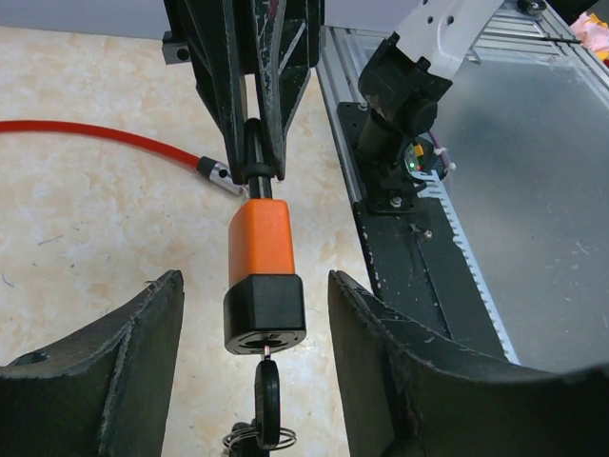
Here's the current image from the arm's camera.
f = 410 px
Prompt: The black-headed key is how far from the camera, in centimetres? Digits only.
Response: 11.1

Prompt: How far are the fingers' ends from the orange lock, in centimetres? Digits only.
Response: 3.5

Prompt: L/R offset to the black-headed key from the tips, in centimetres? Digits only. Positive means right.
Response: 0.4

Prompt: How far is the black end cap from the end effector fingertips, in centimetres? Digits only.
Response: 4.2

